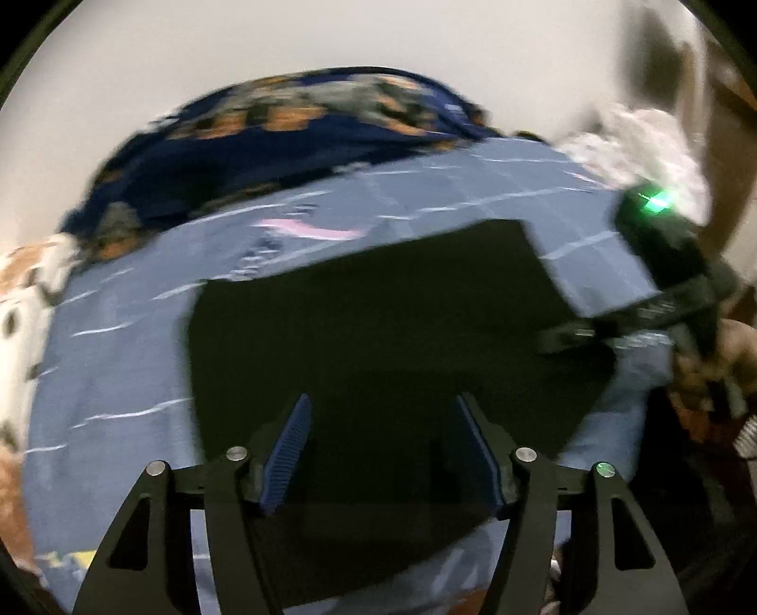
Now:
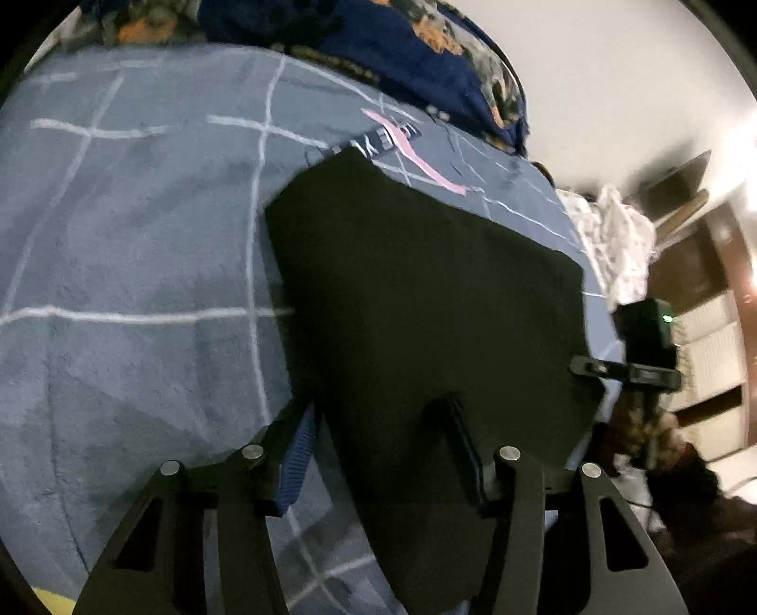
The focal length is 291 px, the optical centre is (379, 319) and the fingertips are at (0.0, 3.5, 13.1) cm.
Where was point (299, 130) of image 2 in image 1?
[196, 278]
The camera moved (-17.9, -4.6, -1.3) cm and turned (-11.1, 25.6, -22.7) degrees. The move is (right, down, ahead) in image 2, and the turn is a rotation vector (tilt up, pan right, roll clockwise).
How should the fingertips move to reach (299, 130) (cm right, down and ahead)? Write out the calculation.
In image 1: (196, 278)
Lens distortion: too large to triangulate
Depth ≈ 17.0 cm
Right of the camera ≈ -5.7 cm
Down from the camera ≈ -13.5 cm
From the fingertips = (right, down, depth) − fingertips = (-5.7, -13.5, 17.0) − (0.0, 3.5, 13.1) = (-5.7, -17.0, 3.9) cm
If I closed now, would that point be between the fingertips? no
